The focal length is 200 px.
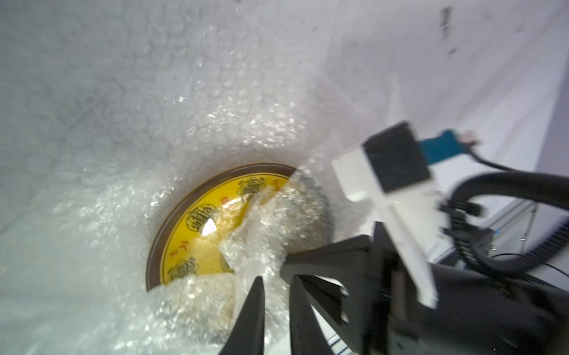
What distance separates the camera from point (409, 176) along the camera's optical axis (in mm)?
96

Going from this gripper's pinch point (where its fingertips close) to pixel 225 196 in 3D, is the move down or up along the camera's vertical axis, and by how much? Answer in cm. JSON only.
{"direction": "up", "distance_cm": 3.6}

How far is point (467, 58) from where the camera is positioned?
8.22 inches

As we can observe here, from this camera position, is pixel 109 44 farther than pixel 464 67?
No

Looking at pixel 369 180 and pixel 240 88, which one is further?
pixel 240 88

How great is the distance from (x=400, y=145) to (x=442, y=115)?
17.7 centimetres

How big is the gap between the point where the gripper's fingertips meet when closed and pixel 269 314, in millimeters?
97

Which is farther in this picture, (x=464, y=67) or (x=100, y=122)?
(x=464, y=67)

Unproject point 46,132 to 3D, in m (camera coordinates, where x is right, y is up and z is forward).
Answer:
(-0.121, 0.021, 0.102)

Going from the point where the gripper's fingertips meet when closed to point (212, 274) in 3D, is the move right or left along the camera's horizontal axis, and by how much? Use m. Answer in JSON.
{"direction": "left", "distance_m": 0.054}

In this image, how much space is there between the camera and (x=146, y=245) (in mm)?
135

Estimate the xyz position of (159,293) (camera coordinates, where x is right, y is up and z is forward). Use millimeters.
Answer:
(-88, -81, 144)

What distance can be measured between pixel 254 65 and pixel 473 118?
27.5 centimetres

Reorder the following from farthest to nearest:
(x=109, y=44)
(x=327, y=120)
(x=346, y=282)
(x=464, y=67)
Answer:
(x=464, y=67)
(x=327, y=120)
(x=346, y=282)
(x=109, y=44)

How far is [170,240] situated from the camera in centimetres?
13.7

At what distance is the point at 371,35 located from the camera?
15.7 centimetres

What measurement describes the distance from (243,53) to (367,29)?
0.101 metres

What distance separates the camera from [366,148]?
0.336 feet

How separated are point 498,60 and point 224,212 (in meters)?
0.339

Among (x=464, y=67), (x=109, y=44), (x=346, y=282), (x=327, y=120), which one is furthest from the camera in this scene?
(x=464, y=67)

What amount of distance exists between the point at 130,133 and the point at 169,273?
0.305 feet

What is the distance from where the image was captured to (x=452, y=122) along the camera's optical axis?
228 millimetres

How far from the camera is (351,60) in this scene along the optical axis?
0.514 ft

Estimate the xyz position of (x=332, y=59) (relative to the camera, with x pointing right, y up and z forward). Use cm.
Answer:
(3.8, 8.2, 15.0)

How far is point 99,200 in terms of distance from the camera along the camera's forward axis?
4.66 inches

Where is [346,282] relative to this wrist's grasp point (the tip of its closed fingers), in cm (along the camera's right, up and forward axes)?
(4.4, -1.9, 4.1)

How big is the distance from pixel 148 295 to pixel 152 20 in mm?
167
